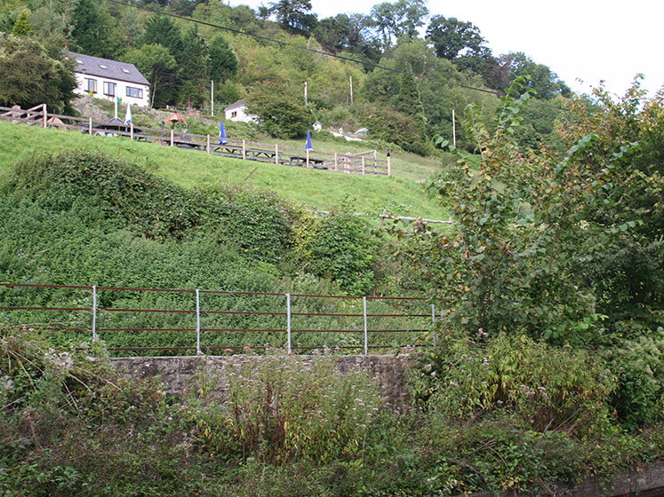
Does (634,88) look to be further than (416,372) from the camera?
Yes

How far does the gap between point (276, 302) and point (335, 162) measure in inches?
800

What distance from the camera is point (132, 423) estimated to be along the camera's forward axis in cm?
737

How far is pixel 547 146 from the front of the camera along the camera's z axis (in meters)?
11.1

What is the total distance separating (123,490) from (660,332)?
26.5ft

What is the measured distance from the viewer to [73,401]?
24.5 feet

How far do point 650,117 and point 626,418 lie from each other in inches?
210

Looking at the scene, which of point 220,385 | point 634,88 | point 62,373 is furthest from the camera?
point 634,88

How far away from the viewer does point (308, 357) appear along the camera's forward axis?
30.8 ft

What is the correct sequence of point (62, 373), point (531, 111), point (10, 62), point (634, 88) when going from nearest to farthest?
point (62, 373), point (634, 88), point (10, 62), point (531, 111)

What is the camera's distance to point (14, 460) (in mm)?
5794

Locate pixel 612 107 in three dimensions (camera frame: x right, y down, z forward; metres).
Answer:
(5.21, -2.61, 11.63)

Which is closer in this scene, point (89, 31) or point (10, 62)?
point (10, 62)

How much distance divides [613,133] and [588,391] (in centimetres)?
549

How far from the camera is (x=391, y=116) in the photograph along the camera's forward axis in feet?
223

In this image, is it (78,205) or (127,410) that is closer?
(127,410)

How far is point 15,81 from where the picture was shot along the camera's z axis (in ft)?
128

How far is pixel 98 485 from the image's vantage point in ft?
18.5

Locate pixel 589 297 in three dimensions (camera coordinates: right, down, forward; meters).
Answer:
(3.82, 0.73, 9.30)

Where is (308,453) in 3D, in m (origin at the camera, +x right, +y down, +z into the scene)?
(-0.25, 2.26, 6.96)

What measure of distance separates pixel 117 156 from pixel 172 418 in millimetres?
13887

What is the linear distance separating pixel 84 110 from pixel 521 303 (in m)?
55.1

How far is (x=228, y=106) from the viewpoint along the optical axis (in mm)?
74620
